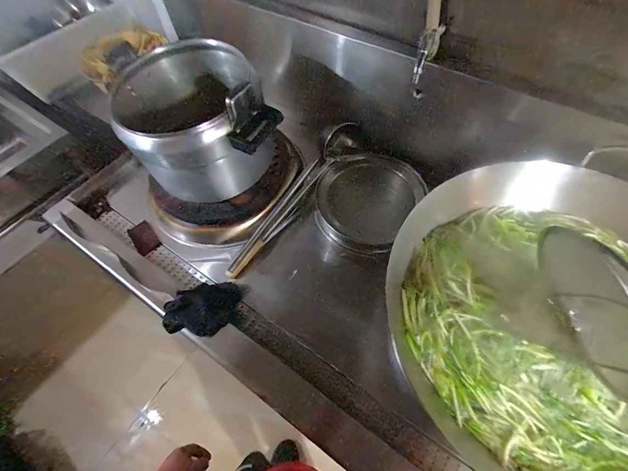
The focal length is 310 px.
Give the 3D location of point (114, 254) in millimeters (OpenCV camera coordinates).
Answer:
(-498, 47, 761)

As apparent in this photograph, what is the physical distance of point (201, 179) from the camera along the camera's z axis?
79.8 centimetres

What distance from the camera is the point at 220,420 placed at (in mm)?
1388

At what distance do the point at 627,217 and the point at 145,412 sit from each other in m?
1.644

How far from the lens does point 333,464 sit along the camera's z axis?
1.162m

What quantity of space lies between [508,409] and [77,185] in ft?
3.519

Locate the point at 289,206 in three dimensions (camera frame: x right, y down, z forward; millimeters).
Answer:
(-71, -84, 872)

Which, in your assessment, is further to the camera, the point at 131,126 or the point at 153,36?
the point at 153,36

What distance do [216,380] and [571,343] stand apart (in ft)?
4.412

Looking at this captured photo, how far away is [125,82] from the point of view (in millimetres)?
770

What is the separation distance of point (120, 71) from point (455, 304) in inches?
36.76

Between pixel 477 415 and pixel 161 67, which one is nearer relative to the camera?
pixel 477 415

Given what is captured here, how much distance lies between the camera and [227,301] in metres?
0.736

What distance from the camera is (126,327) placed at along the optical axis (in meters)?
1.653

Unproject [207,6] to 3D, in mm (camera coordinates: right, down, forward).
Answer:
(-388, -837, 1119)

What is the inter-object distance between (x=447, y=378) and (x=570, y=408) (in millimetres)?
181

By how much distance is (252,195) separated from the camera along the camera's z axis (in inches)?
33.29

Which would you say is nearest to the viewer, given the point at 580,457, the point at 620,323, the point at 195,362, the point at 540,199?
the point at 580,457

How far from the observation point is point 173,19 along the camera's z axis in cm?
132.8

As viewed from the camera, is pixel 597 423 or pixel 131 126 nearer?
pixel 597 423

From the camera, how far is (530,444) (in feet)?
1.487

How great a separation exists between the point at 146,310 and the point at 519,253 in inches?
68.23

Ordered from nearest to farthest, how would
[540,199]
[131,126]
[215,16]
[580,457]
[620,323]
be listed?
1. [580,457]
2. [620,323]
3. [540,199]
4. [131,126]
5. [215,16]
